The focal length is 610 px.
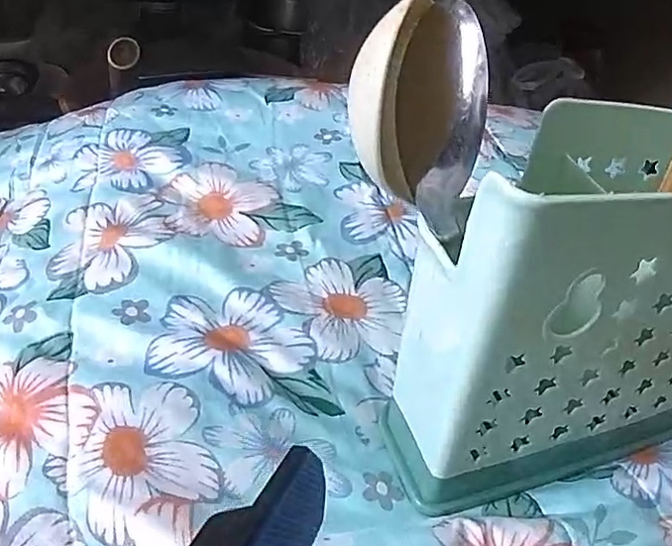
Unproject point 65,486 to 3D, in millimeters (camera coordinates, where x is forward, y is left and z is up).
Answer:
(191, 100, -71)

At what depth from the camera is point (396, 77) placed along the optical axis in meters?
0.149

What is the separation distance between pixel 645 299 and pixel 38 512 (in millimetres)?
218

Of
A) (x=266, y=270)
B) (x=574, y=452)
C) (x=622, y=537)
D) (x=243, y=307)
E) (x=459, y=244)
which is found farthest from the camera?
(x=266, y=270)

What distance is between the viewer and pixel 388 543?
0.624 feet

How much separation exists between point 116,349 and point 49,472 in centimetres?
6.5

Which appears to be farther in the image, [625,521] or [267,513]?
[625,521]

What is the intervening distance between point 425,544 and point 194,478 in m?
0.084

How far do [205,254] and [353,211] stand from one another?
0.308ft

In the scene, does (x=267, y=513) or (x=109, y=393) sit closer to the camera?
(x=267, y=513)

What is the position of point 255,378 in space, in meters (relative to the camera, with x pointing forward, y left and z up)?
(0.249, 0.035, -0.042)

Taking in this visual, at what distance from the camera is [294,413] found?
24.4cm

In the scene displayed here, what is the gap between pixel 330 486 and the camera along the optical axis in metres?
0.220

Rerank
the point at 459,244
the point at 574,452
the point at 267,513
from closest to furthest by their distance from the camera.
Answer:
the point at 267,513 < the point at 459,244 < the point at 574,452

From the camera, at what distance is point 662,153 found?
0.734 ft

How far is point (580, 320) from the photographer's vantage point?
0.174 meters

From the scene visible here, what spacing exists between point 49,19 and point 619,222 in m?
0.763

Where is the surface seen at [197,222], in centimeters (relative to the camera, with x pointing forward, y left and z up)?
(33.0, 7.7, 2.8)

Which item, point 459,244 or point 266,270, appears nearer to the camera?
point 459,244

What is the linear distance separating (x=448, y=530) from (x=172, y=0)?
73.2 centimetres

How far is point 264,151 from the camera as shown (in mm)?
383

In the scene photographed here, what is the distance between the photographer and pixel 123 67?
45.2cm

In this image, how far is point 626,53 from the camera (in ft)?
2.490
